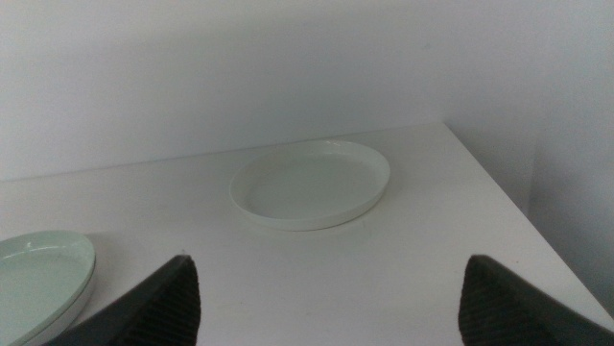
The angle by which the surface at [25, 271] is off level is 3 degrees.
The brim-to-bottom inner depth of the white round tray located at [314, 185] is 16 mm.
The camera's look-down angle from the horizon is 29 degrees.
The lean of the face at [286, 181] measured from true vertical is 89 degrees.
